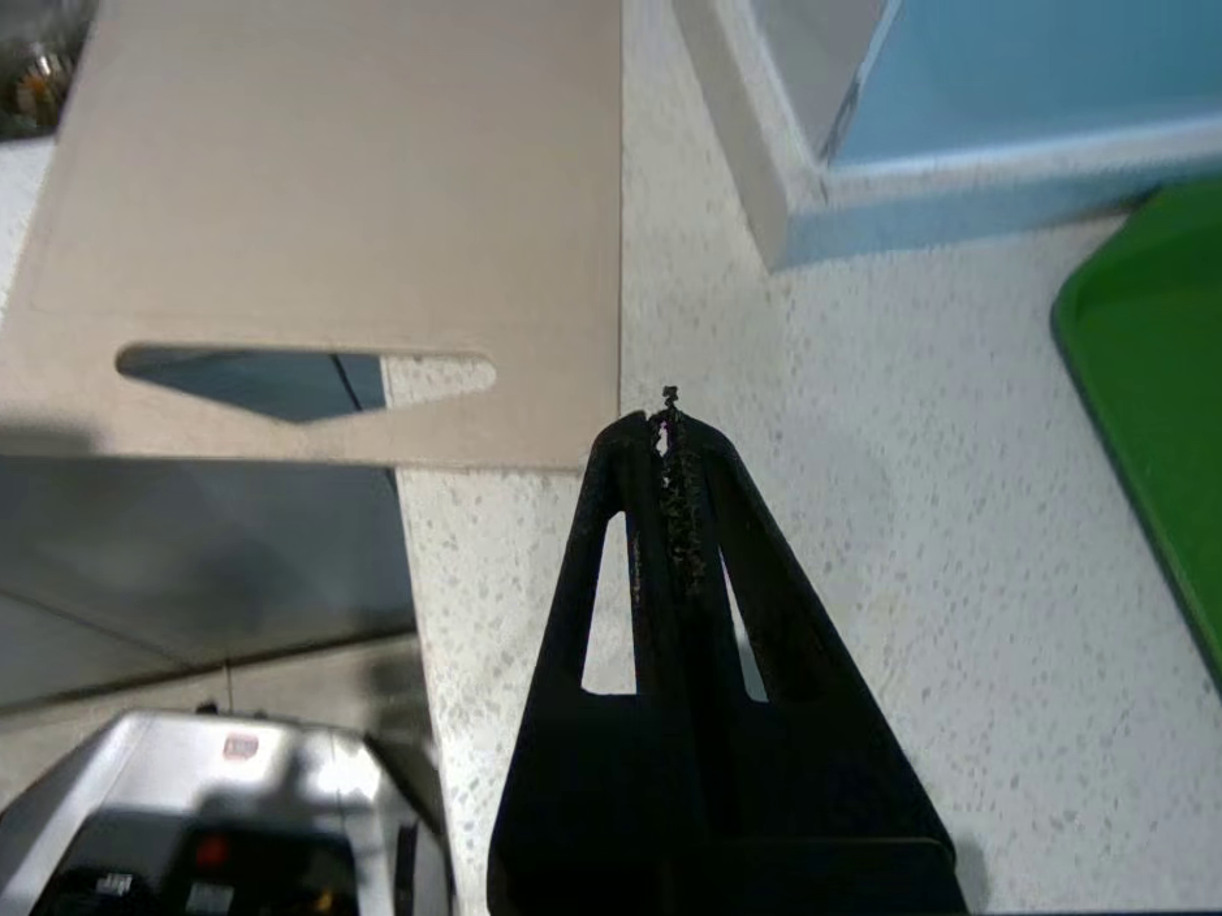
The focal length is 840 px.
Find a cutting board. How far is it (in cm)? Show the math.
Pixel: (332, 180)
Edge pixels: (32, 226), (618, 234)
Span in the image = √((618 - 32)² + (234 - 226)²) = 586 px
Physical span ≈ 25.6 cm
Depth = focal length × physical span / span in the image = 840 × 25.6 / 586 = 36.7 cm
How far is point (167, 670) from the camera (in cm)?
102.4
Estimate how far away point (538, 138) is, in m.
0.396
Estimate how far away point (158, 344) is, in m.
0.346
